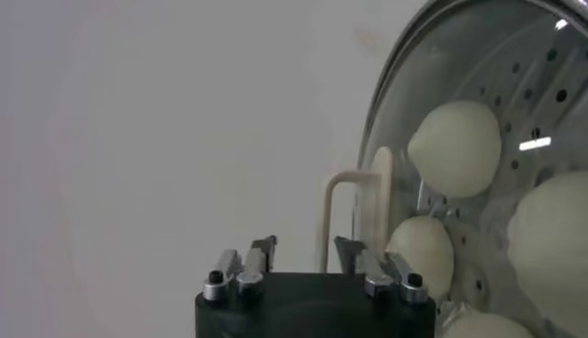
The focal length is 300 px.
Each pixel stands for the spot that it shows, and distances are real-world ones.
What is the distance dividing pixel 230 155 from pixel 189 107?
12.0cm

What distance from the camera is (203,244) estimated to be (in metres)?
0.527

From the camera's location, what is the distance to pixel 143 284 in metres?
0.514

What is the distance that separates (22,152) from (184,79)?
32.4 centimetres

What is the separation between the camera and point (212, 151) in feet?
1.818

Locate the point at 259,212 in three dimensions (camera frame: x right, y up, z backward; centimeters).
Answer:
(-6.1, -6.8, -53.8)

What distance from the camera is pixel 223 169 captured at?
1.803ft

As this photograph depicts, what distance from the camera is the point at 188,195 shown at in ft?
1.778

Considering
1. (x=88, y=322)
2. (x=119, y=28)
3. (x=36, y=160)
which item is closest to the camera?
(x=88, y=322)

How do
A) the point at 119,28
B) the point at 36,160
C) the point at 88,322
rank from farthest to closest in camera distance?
the point at 119,28 → the point at 36,160 → the point at 88,322

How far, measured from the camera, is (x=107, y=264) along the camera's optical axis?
0.519 m

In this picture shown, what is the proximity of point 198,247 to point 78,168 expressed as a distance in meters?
0.267

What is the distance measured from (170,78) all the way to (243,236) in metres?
0.327

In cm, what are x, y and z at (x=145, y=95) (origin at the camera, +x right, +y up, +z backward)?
(-28.1, 14.8, -57.1)

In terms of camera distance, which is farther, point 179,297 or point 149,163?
point 149,163

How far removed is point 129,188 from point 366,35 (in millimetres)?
534

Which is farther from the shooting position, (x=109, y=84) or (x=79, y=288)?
(x=109, y=84)

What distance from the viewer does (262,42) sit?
58.7cm

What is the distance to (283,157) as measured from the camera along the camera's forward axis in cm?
55.3

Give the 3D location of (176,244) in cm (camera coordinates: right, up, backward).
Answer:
(-20.4, -12.3, -52.6)

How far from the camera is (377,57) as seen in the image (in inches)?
23.08

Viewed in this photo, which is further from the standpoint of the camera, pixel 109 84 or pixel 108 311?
pixel 109 84

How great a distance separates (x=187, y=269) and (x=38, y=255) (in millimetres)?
262
